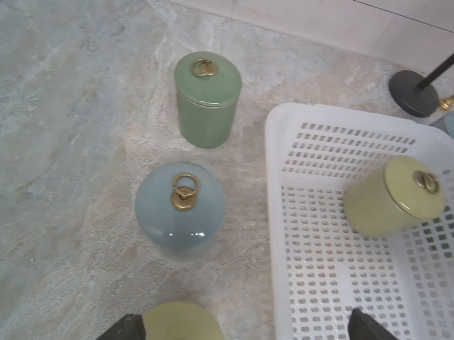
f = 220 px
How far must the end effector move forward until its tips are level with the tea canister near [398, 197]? 15.1cm
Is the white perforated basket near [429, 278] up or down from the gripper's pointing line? Down
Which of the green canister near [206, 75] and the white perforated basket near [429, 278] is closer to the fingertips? The green canister
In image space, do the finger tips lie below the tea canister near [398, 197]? Yes
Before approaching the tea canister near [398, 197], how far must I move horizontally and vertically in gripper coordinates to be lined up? 16.1cm to the right, 2.7cm down
